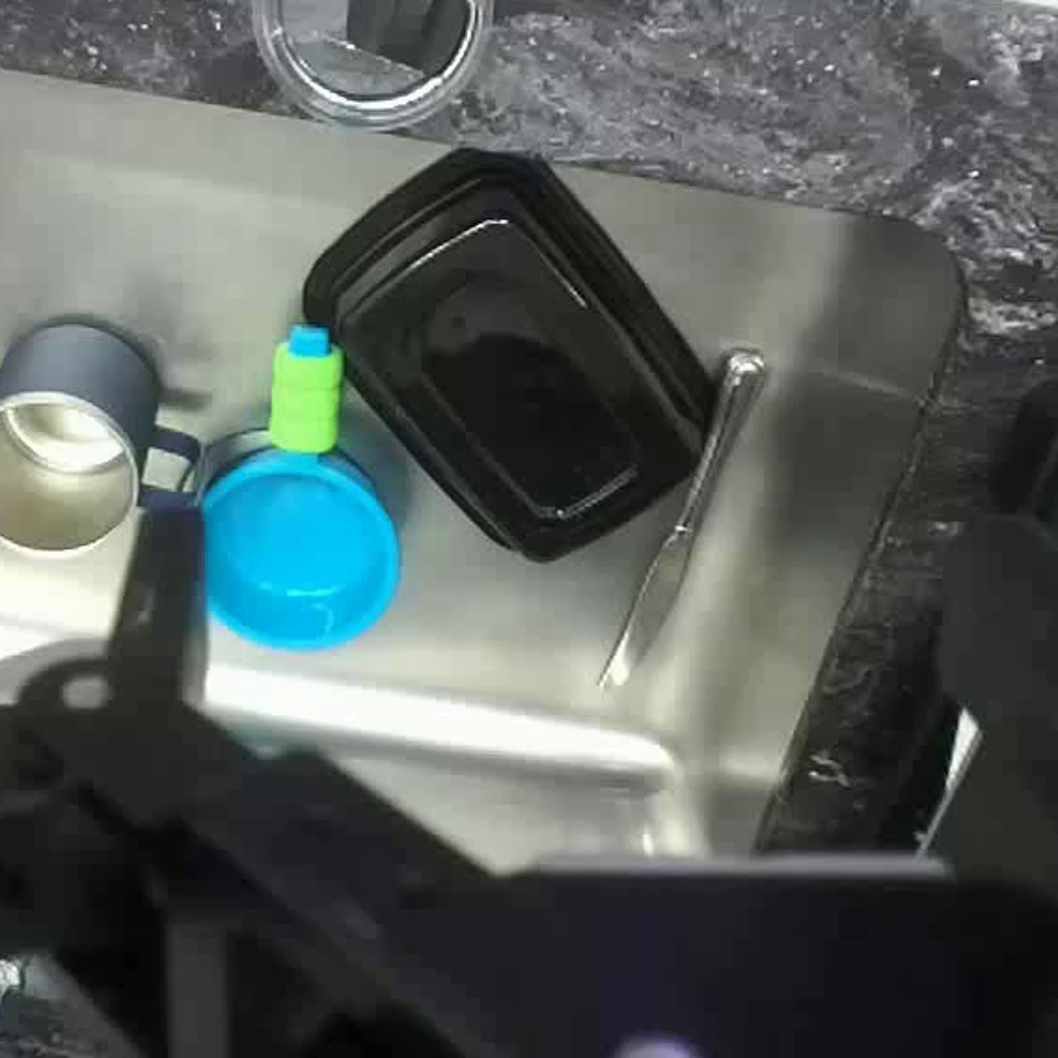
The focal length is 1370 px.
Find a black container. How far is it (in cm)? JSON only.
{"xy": [526, 371], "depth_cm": 69.4}
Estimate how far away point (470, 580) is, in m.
0.807
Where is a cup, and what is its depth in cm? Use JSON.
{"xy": [62, 431], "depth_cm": 72.8}
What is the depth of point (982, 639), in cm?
15.3
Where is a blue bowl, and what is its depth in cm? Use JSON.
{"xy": [302, 533], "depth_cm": 77.3}
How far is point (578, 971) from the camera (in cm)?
7.5
